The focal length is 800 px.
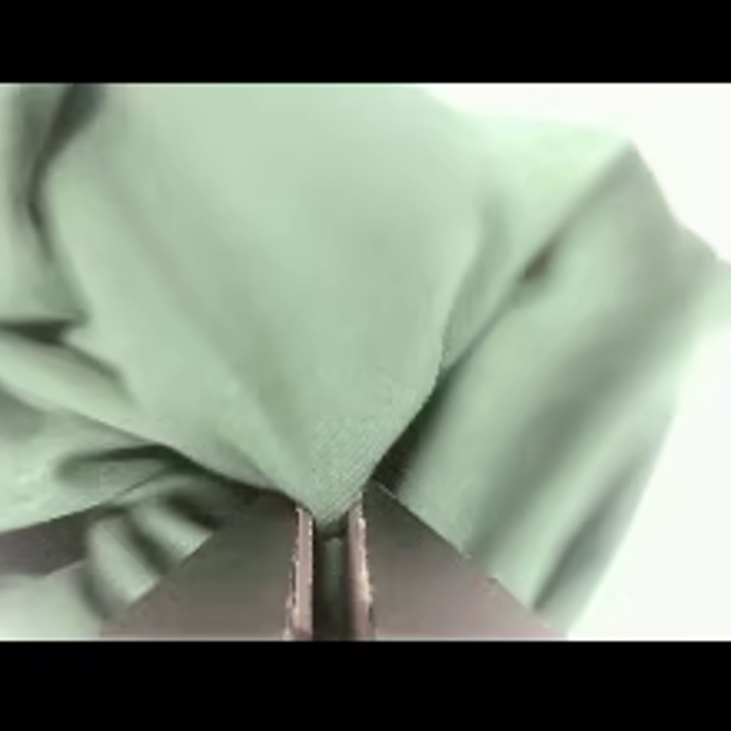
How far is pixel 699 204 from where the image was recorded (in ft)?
0.946

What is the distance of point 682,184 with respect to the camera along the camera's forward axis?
0.285 m

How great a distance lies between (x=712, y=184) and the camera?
0.288 metres

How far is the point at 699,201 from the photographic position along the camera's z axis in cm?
28.8
